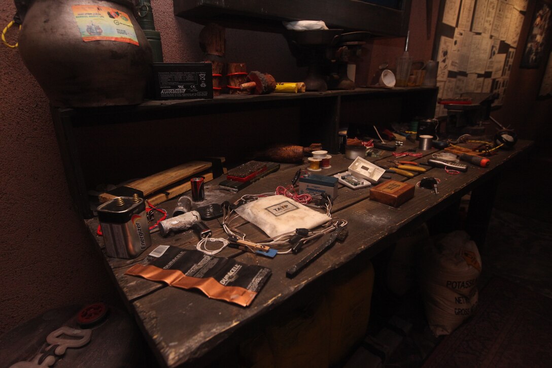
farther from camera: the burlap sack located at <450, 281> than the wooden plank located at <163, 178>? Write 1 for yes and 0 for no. 1
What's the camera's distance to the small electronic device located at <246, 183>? It's roughly 91.7 cm from the lens.
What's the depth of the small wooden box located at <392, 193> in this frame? 80.5 cm or so.
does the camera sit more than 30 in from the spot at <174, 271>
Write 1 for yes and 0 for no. 0
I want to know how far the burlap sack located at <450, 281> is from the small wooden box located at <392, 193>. Estimated: 47.9 cm.
